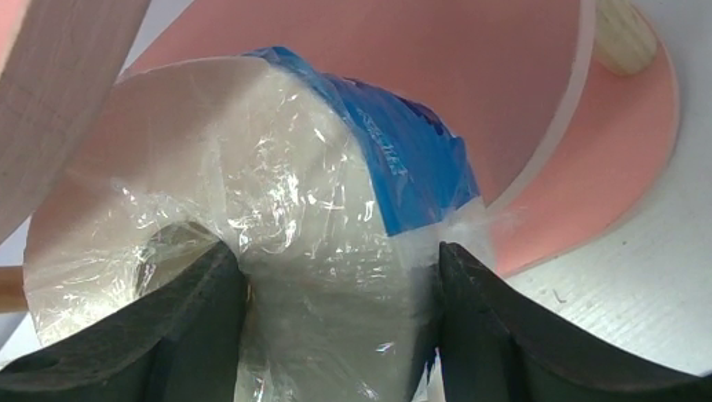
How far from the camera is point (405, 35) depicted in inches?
9.31

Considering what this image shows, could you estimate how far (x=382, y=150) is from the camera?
12.6 centimetres

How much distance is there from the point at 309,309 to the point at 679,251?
29.3cm

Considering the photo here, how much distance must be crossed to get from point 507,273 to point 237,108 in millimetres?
291

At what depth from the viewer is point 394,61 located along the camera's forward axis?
24.0 cm

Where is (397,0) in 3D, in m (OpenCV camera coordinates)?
(0.017, -0.081, 0.240)

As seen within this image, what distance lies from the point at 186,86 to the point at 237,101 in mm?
14

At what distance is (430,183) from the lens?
5.49 inches

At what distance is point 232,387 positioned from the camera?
0.119m

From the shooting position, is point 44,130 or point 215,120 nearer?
point 44,130

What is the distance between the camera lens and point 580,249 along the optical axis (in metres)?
0.381

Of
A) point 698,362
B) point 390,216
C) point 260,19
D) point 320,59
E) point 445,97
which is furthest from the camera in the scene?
point 698,362

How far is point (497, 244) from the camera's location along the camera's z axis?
1.264ft

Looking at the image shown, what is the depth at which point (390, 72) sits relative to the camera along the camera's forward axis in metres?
0.241

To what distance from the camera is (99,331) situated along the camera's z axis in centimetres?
8.8

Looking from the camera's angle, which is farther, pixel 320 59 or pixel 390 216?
pixel 320 59

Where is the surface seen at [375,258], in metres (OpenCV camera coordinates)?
(0.004, 0.012, 0.123)

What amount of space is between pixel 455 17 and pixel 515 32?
0.085 ft

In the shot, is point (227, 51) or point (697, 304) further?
point (697, 304)

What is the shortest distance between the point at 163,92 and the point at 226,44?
179mm

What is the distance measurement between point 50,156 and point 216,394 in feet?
0.164

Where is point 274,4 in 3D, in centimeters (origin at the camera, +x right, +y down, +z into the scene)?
(-3.9, -9.5, 28.4)

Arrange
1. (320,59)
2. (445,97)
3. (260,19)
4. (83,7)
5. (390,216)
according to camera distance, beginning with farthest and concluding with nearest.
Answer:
1. (260,19)
2. (320,59)
3. (445,97)
4. (390,216)
5. (83,7)
